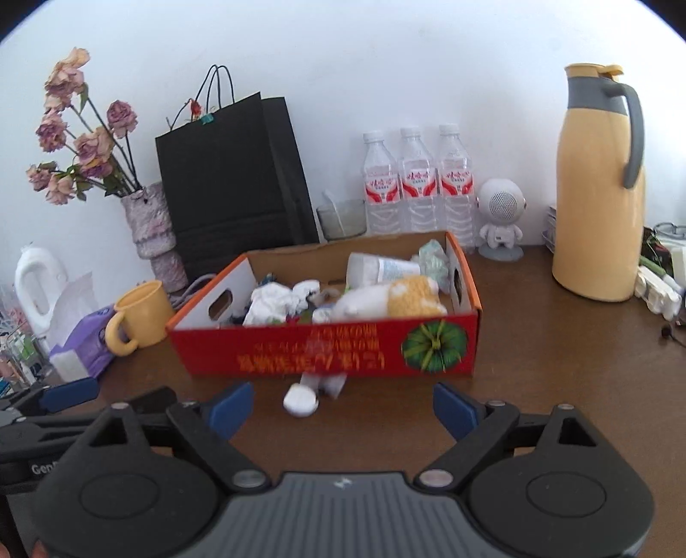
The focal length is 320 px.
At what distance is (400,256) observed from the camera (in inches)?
18.21

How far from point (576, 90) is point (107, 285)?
4.068 feet

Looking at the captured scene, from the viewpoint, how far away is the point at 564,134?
29.9cm

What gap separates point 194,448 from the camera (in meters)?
0.06

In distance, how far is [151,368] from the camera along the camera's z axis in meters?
0.39

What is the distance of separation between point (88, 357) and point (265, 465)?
35.2cm

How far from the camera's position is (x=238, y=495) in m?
0.05

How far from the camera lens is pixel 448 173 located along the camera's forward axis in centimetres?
45.8

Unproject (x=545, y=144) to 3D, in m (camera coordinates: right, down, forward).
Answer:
(0.358, -0.292, 0.430)

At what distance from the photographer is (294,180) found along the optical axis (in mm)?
523

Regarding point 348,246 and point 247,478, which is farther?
point 348,246

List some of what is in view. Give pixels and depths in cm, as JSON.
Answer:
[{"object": "cardboard box", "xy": [325, 351], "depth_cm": 29.2}, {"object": "small white bottle", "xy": [309, 391], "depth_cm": 28.7}, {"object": "tall yellow thermos", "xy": [598, 189], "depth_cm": 27.3}, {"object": "brown table", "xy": [557, 386], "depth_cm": 23.9}, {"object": "little white robot speaker", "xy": [499, 219], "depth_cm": 46.1}]

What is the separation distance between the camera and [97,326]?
39.4cm

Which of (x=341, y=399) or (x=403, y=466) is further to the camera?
(x=341, y=399)

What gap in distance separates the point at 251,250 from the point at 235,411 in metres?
0.46

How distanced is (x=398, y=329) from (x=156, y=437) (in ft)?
0.70

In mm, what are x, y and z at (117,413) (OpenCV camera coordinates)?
(-65, 30, 71)

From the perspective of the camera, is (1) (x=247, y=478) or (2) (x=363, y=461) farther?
(2) (x=363, y=461)
